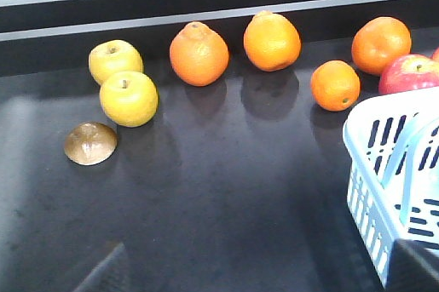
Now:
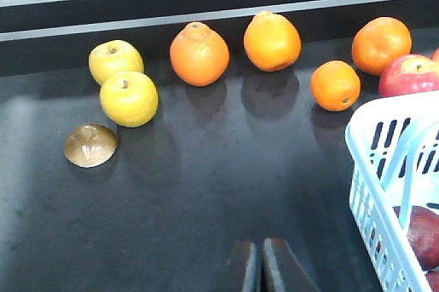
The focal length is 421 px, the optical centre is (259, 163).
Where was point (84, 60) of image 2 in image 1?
[84, 60]
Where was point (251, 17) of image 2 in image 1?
[251, 17]
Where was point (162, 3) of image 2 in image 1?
[161, 3]
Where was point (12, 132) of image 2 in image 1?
[11, 132]
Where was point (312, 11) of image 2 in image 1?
[312, 11]
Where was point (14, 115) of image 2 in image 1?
[13, 114]
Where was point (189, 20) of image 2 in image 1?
[189, 19]
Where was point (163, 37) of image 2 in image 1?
[162, 36]
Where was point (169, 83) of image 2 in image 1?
[168, 82]
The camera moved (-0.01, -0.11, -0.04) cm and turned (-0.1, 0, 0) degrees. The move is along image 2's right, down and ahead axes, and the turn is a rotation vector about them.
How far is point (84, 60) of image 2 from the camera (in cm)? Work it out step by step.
In image 1: (84, 60)
Lens distortion: small
With the camera's turn undone = (84, 60) rotated by (0.1, 0, 0) degrees = (84, 59)
Parallax in y = 59 - 60 = -1 px, too small to triangulate
Estimated depth ~ 72.1 cm
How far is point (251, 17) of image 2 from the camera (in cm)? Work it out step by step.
In image 1: (251, 17)
Lens distortion: small
With the camera's turn undone = (251, 17) rotated by (0.1, 0, 0) degrees = (251, 16)
Parallax in y = 16 - 17 = -1 px, too small to triangulate
Estimated depth ~ 71.1 cm
